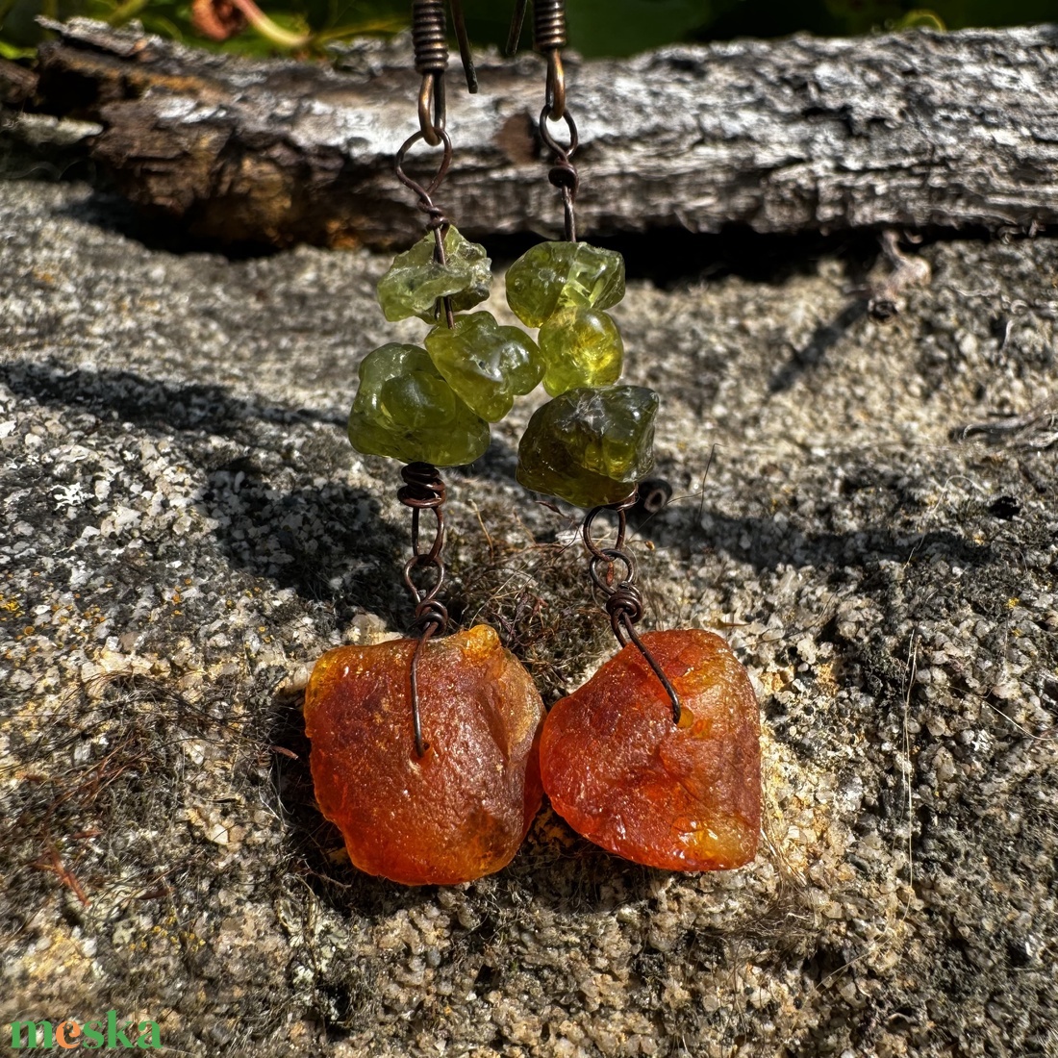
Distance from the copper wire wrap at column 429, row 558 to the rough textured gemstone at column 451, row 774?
1.5 cm
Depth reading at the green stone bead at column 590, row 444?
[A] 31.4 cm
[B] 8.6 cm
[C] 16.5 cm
[B] 8.6 cm
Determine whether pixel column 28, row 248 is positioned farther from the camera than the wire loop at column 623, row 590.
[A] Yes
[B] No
[A] Yes
